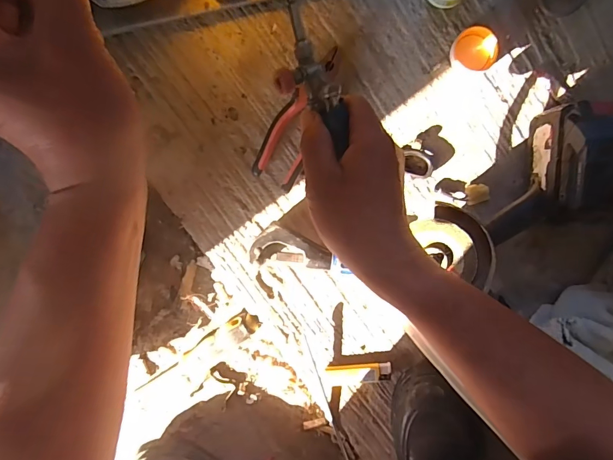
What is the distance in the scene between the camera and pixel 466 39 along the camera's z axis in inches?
15.76

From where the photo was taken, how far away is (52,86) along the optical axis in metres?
0.20

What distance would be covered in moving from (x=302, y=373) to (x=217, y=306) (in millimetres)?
137

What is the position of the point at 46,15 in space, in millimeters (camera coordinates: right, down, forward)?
(-129, -107, 202)

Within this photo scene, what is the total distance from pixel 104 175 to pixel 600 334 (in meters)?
0.47

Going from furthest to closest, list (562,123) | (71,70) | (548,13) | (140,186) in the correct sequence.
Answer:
1. (548,13)
2. (562,123)
3. (140,186)
4. (71,70)

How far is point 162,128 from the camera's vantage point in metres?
0.45

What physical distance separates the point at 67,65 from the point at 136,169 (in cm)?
6.4

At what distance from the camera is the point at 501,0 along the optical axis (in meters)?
0.40

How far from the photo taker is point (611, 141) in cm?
31.5

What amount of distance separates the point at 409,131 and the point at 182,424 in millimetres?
483

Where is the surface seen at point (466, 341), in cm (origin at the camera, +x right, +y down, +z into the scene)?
(11.2, 7.8, 25.4)

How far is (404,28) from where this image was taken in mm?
411

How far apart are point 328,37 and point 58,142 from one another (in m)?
0.30

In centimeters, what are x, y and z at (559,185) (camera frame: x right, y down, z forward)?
(25.2, -4.4, 35.5)

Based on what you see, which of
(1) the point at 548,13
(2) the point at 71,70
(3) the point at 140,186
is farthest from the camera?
(1) the point at 548,13

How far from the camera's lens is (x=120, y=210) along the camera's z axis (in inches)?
9.48

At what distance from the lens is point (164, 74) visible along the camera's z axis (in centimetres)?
44.3

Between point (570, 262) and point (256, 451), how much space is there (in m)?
0.47

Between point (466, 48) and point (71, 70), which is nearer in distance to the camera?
point (71, 70)

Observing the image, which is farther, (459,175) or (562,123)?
(459,175)

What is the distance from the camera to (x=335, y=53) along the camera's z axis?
403 mm
